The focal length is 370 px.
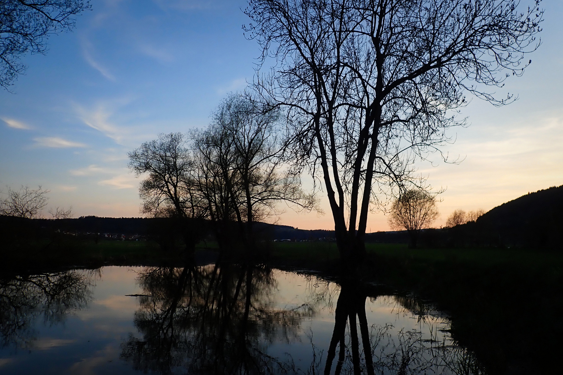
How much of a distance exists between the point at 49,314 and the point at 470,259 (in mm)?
13063

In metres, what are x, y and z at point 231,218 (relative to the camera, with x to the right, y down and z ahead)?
(-4.53, 2.82, 33.30)

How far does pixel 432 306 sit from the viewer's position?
402 inches

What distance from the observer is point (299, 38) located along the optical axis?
1674 cm

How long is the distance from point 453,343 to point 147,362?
17.7 feet

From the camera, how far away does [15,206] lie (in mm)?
17871

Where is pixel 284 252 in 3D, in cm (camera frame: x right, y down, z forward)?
(23, 558, 3159)

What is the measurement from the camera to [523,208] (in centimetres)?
4018

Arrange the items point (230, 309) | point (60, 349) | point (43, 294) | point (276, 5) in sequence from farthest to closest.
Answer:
point (276, 5) > point (43, 294) > point (230, 309) > point (60, 349)

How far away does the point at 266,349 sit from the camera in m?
6.36

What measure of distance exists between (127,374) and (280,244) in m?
48.6

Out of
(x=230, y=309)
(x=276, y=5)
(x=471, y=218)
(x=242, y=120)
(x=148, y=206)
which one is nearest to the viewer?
(x=230, y=309)

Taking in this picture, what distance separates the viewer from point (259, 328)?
25.9 ft

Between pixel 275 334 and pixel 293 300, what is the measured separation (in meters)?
4.11

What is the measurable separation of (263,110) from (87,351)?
1226cm

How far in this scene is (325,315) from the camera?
368 inches

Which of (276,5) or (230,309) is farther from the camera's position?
(276,5)

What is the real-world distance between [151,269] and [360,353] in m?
19.2

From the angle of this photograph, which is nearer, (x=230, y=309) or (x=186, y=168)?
(x=230, y=309)

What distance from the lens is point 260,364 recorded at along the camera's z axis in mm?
5627

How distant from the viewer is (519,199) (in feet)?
158

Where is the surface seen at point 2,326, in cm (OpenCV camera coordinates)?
(-578, 289, 757)

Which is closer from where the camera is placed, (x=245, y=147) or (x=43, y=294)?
(x=43, y=294)
